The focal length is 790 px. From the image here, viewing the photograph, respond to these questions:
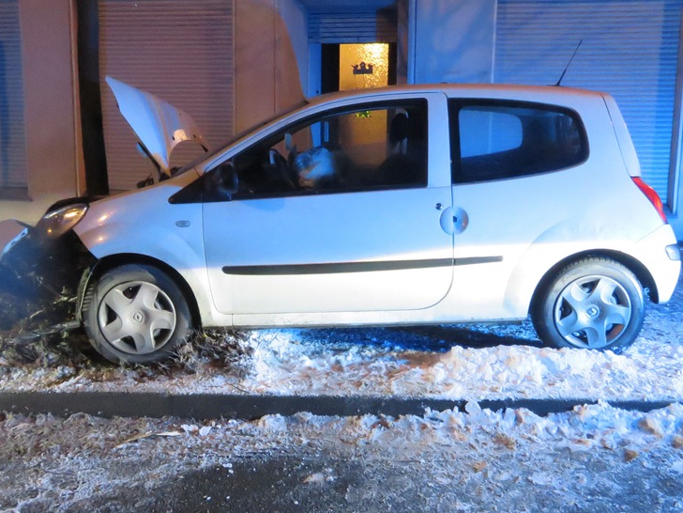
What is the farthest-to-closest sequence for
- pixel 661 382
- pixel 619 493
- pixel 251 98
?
1. pixel 251 98
2. pixel 661 382
3. pixel 619 493

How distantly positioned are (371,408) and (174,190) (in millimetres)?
1863

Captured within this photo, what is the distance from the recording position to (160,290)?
5.07 metres

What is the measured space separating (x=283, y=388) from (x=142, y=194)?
1.55 m

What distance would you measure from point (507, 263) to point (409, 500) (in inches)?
77.3

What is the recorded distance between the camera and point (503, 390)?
454cm

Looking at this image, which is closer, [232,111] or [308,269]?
[308,269]

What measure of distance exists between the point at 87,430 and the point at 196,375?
2.49ft

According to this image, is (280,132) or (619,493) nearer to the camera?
(619,493)

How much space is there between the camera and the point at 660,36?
31.1 feet

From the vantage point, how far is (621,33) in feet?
31.4

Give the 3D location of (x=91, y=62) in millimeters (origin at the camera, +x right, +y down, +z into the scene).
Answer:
(-2223, -1721, 7083)

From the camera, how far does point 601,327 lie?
204 inches

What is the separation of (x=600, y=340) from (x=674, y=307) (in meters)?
1.79

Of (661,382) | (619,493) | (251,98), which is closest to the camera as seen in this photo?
(619,493)

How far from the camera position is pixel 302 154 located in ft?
16.8

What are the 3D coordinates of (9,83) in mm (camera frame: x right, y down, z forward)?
(-4385, -2286, 10534)

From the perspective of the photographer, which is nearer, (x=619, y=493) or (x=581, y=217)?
(x=619, y=493)

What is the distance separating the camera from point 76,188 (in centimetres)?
1035

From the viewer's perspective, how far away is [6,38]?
1044cm

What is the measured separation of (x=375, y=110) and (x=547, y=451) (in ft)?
7.73

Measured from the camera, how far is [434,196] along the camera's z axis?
16.4 feet

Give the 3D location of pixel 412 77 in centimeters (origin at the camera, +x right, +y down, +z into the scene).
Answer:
(86, -217, 966)
